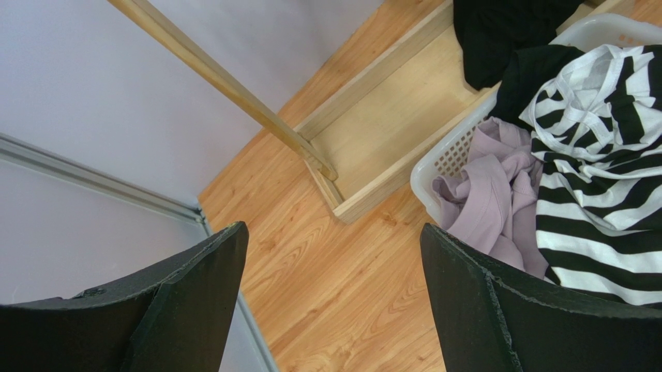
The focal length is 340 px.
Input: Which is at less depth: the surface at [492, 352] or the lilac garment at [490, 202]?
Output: The surface at [492, 352].
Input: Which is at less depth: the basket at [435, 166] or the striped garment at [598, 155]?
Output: The striped garment.
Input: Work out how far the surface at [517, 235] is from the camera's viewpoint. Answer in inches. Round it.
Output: 15 in.
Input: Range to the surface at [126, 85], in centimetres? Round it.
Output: 61 cm.
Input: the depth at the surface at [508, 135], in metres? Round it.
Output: 0.46 m.
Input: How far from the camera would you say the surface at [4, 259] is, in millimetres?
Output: 446 mm.
